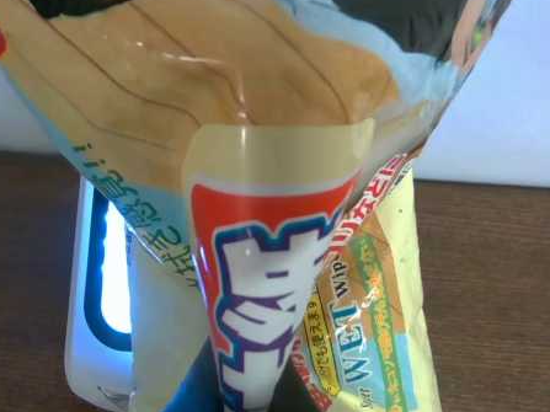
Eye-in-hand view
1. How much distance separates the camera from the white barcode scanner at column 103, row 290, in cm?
~14.5 centimeters
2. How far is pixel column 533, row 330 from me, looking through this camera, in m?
~0.210 meters
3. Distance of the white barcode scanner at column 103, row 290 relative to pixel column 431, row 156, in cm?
~18.4 centimeters
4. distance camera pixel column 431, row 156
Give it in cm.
~23.1 centimeters
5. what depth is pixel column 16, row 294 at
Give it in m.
~0.210 meters
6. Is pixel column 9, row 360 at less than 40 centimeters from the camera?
yes
